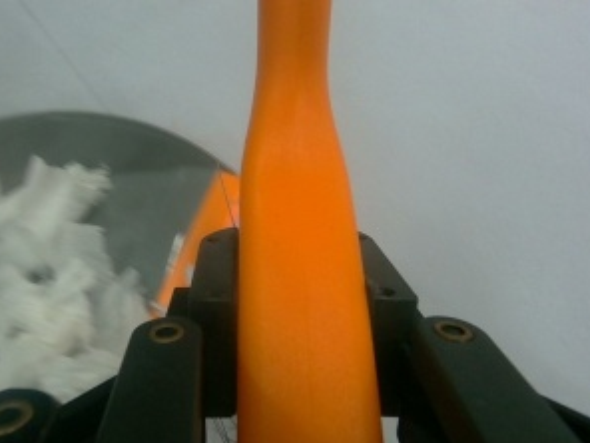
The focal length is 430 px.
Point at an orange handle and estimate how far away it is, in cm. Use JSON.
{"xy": [311, 436], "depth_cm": 6.6}
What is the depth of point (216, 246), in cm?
9.8
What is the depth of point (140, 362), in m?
0.065
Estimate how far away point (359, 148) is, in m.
0.212
